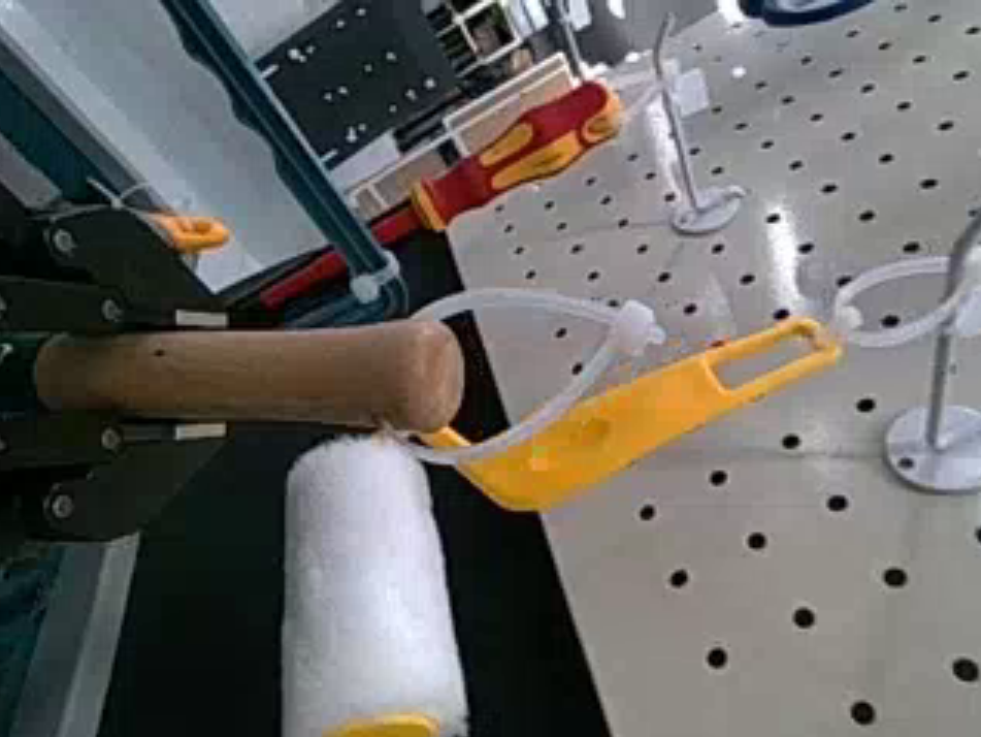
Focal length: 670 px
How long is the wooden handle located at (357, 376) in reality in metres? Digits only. 0.075
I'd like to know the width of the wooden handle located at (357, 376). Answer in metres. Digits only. 0.015
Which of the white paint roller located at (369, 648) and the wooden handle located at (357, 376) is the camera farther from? white paint roller
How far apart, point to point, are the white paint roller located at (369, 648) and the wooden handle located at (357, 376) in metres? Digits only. 0.078
